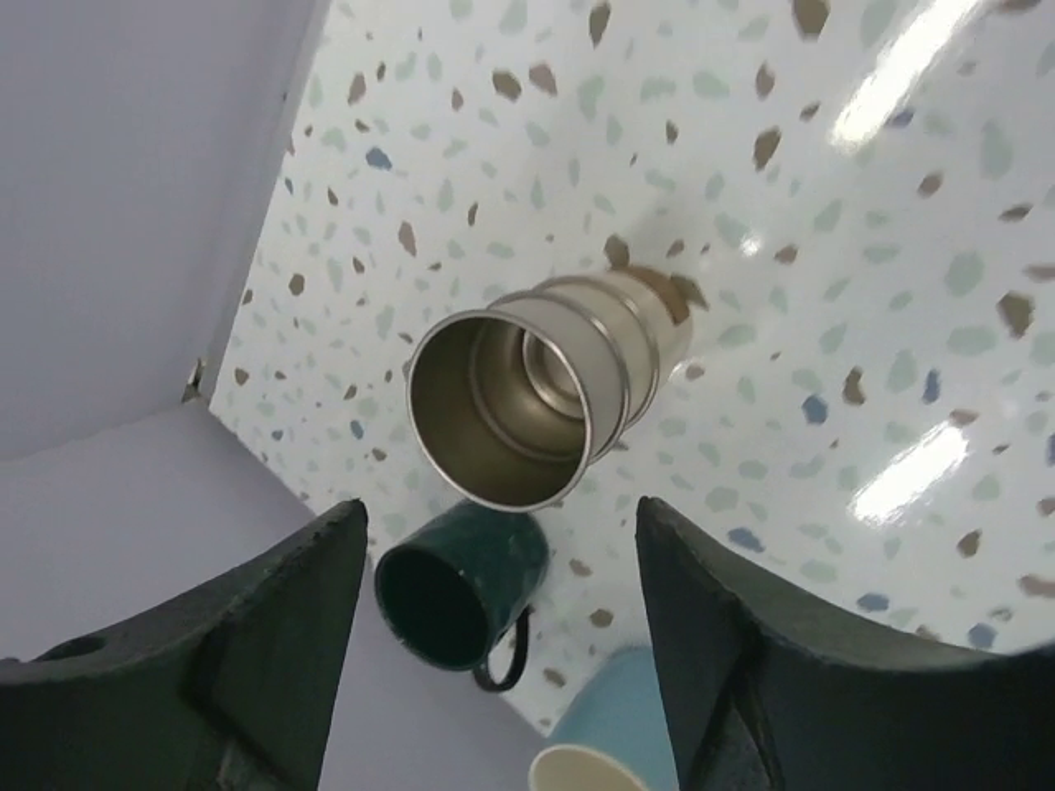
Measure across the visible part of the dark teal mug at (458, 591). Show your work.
True size ≈ 9.8 cm
Opposite edges: (377, 573), (528, 607)
Size in the image = √((528 − 377)² + (607 − 573)²) = 155 px
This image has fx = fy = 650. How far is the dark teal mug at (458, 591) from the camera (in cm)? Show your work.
Depth = focal length × true size / size in the image = 650 × 9.8 / 155 = 41.1 cm
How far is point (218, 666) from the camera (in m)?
0.075
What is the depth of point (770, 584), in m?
0.093
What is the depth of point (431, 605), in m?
0.433
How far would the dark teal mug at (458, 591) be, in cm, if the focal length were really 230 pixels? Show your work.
Depth = focal length × true size / size in the image = 230 × 9.8 / 155 = 14.5 cm
